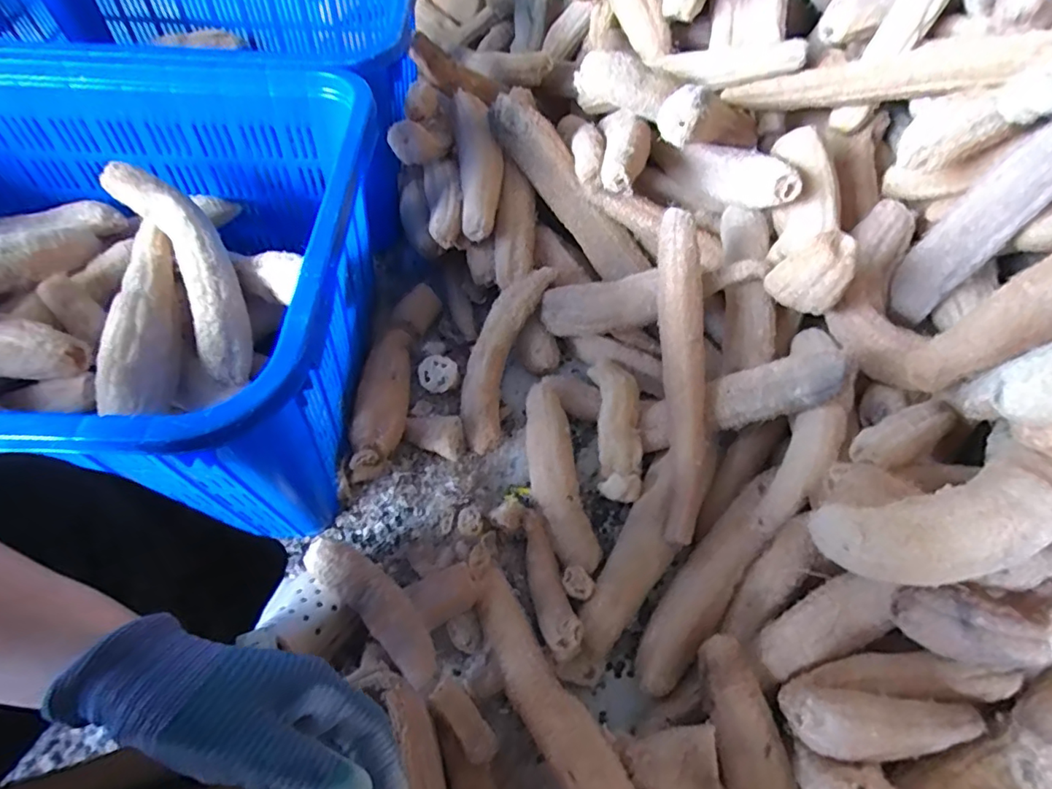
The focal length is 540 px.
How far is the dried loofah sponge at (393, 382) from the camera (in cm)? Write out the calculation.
Opposite edges: (419, 283), (359, 483)
Physical size ≈ 34.1 cm
Size in pixels = sqrt((419 - 359)^2 + (483 - 283)^2) = 209 px
Depth = focal length * physical size / size in pixels = 540 * 34.1 / 209 = 88.1 cm
